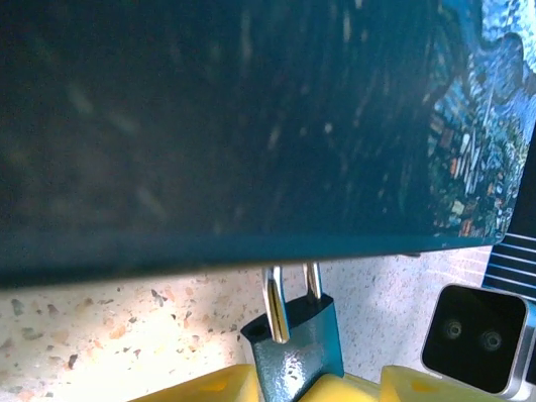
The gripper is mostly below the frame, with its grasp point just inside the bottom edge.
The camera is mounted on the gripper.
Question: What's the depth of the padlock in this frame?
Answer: The estimated depth of the padlock from the camera is 9.1 cm.

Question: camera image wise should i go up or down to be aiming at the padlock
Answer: Per the wrist feed, pointing the jaws at the padlock needs a move up.

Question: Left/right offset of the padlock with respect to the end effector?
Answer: The TCP must translate sideways to align with the padlock, by 0.6 cm to the left.

